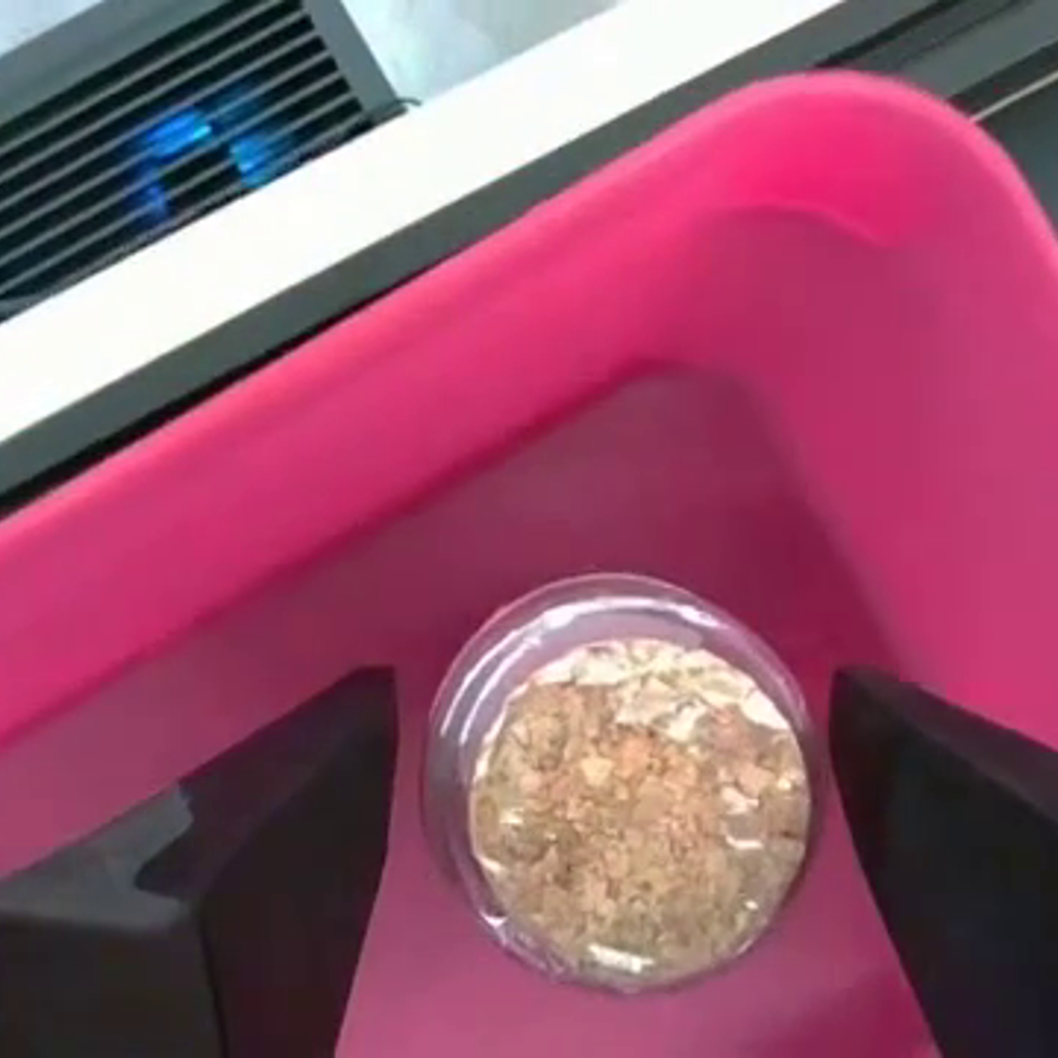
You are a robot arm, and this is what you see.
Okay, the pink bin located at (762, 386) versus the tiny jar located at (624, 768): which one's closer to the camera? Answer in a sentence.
Weighing the pink bin located at (762, 386) against the tiny jar located at (624, 768) for camera distance, the nearer is the tiny jar.
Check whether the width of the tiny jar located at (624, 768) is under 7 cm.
yes
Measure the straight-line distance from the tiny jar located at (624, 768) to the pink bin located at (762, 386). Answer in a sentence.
From the tiny jar located at (624, 768) to the pink bin located at (762, 386) it is 7.0 cm.
